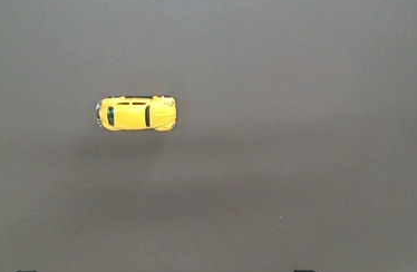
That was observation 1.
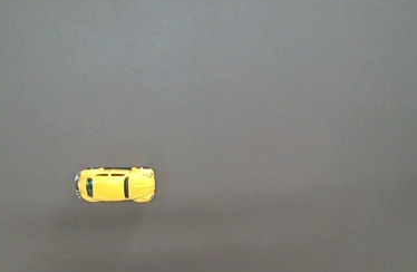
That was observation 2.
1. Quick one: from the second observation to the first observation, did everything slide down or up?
up
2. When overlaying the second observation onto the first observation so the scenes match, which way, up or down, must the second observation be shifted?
up
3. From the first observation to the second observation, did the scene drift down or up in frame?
down
